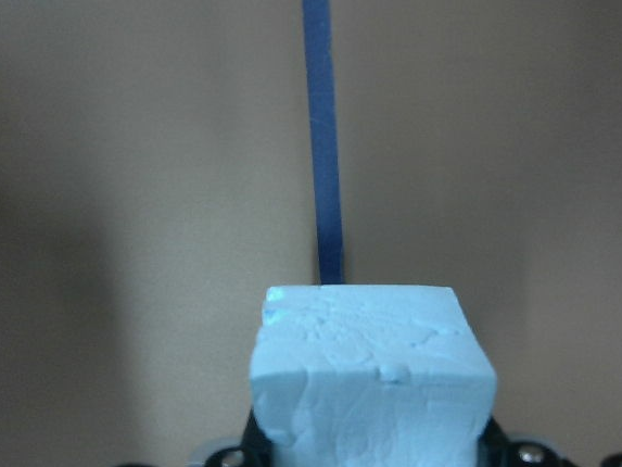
The scene depth at the point at (494, 210) is 19.4 cm.
Between the point at (517, 451) and the point at (482, 35), the one that lies farther from the camera is the point at (482, 35).
The direct distance between the point at (482, 35) and the point at (517, 451) works out to 14.0 cm.
The distance between the lens and the point at (351, 162) is 19.5 cm.
The point at (243, 398) and the point at (322, 440) differ in depth, and the closer of them is the point at (322, 440).
The point at (547, 345) lies at a distance from the point at (322, 440) of about 12.1 cm.
